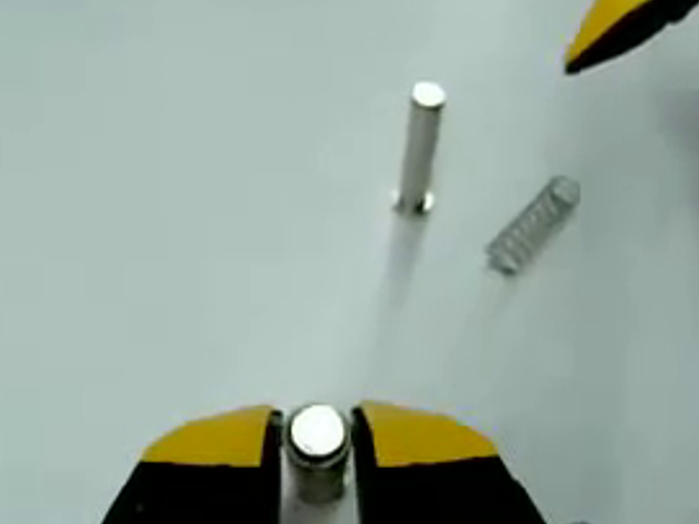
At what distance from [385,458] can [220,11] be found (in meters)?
0.309

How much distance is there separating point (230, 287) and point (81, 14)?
0.256 meters

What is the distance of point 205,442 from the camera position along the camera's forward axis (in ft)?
0.314

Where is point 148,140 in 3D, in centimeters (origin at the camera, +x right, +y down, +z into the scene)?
(-9.7, -5.6, 24.6)

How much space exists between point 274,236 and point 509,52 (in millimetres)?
184

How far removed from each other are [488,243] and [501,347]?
46mm

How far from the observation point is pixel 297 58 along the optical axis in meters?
0.287

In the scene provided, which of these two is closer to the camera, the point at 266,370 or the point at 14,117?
the point at 266,370

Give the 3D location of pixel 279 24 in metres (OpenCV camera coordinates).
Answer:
(-0.042, -0.144, 0.308)

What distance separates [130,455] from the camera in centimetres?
16.3

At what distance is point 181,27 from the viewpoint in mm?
307

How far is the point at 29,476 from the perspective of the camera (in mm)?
154

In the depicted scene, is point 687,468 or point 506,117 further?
point 506,117

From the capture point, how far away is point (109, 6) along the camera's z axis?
0.324 m

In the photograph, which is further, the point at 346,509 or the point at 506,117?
the point at 506,117

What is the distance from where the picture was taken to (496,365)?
187 mm

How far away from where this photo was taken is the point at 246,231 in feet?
0.715

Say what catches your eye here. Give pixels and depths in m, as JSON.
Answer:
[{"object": "pin", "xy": [315, 432], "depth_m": 0.116}]
